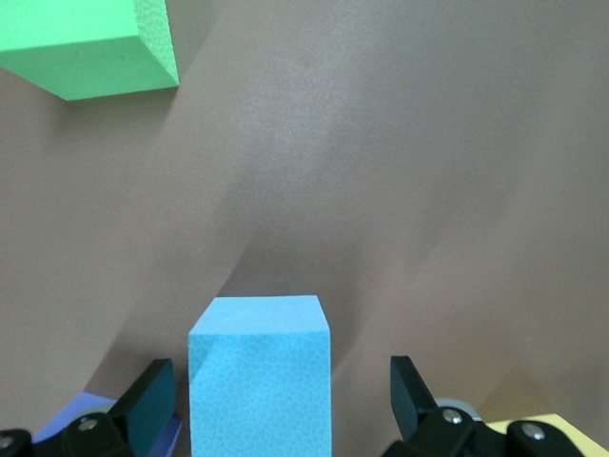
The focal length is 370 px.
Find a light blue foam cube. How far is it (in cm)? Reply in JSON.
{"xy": [259, 349], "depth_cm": 15.3}
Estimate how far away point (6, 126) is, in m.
0.20
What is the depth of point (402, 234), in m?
0.21
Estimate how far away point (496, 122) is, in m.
0.21
